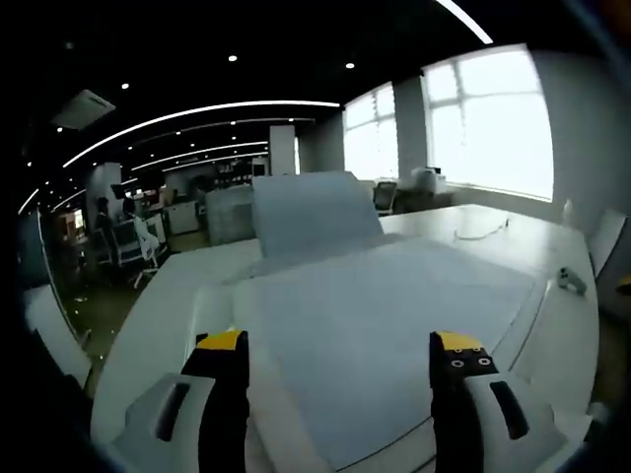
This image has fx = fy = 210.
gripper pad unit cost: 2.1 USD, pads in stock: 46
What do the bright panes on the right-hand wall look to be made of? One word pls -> Glass
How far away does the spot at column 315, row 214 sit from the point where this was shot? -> ~34.9 cm.
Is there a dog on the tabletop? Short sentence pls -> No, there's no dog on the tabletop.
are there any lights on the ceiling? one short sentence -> Yes, there are light strips and small round lights on the ceiling.
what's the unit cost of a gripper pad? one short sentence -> A gripper pad costs 2.1 USD.
